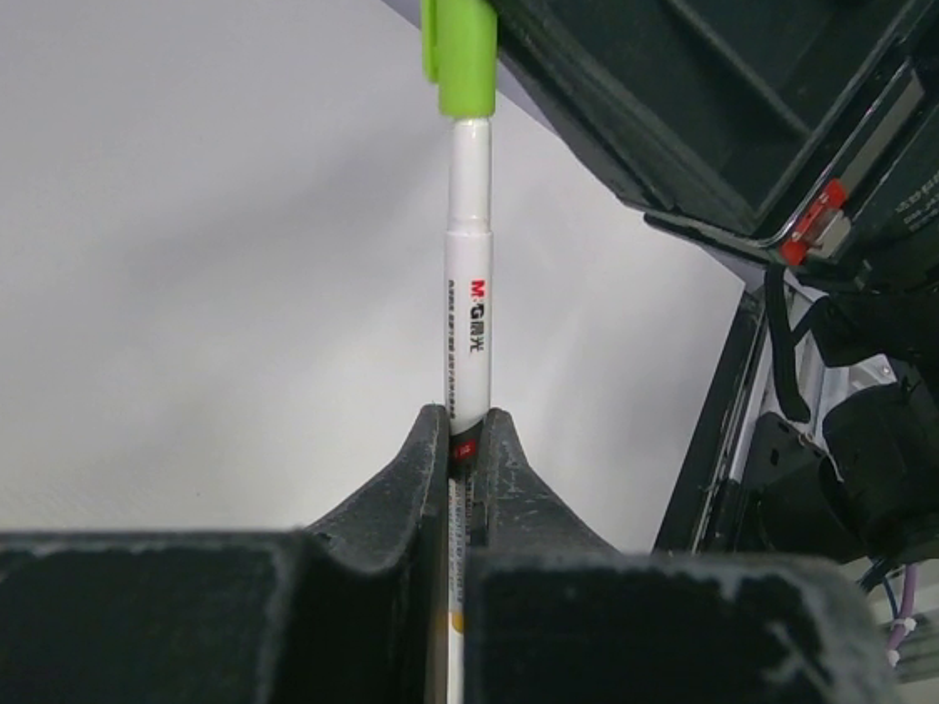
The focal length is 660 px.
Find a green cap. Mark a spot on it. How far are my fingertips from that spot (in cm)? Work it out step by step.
Where the fingertips would meet: at (505, 432), depth: about 14.9 cm
Green cap: at (459, 29), depth: about 11.8 cm
Ahead = object depth - fingertip depth = 11.8 - 14.9 = -3.1 cm
Right of the fingertips: about -0.9 cm
Down from the fingertips: about -7.7 cm
Straight-line distance = sqrt(ahead^2 + right^2 + down^2) = sqrt((-3.1)^2 + (-0.9)^2 + (-7.7)^2) = 8.3 cm
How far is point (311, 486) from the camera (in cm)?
32.1
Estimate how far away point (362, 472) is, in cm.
33.7
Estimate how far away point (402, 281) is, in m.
0.424
